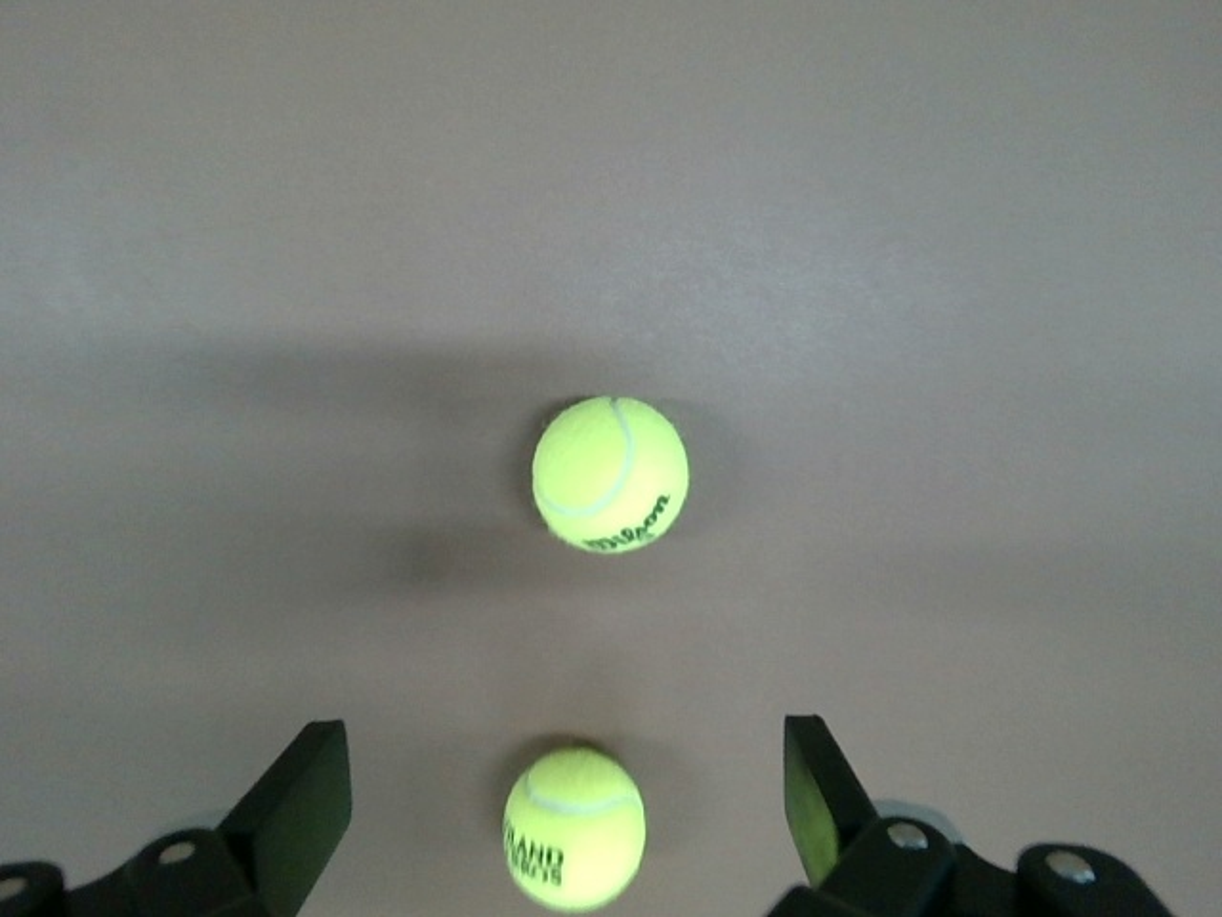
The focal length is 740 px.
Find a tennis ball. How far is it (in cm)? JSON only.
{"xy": [575, 810], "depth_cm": 33.0}
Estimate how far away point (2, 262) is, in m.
0.33
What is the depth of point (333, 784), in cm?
14.1
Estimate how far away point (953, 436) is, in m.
0.35
